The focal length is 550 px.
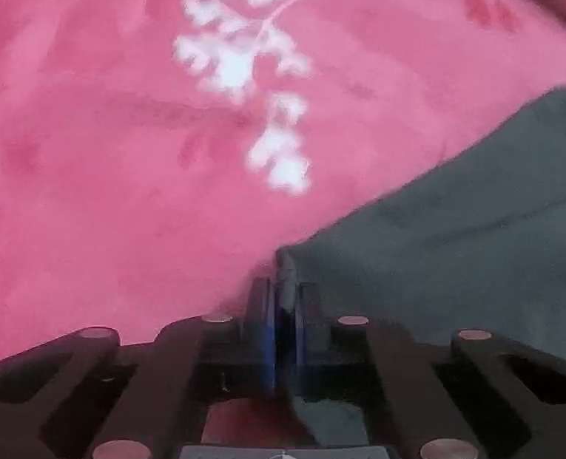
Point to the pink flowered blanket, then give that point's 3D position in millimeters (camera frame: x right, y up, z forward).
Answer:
(25, 92), at (-92, 47, 179)

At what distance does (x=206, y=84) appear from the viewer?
0.23 m

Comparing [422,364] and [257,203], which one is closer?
[422,364]

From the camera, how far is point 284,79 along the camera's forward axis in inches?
10.20

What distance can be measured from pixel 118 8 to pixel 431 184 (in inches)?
6.51

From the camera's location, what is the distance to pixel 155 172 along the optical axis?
0.19 m

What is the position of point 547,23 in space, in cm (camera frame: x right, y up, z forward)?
(30.0, 22.6, 54.4)

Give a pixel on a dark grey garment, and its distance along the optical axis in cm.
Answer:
(543, 240), 24.8 cm

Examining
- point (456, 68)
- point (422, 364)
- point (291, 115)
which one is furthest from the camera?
point (456, 68)

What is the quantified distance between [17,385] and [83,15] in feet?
0.61

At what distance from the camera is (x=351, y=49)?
0.31m

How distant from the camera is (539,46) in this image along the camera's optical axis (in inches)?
19.15

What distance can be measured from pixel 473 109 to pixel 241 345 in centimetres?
28.2

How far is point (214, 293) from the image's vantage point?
0.17 meters

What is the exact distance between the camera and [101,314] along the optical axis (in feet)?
0.49

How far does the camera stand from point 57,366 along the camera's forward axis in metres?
0.09

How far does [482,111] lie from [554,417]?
1.004ft

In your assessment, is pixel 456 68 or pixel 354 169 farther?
pixel 456 68

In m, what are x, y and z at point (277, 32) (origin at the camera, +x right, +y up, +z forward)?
(-0.003, 0.104, 0.281)
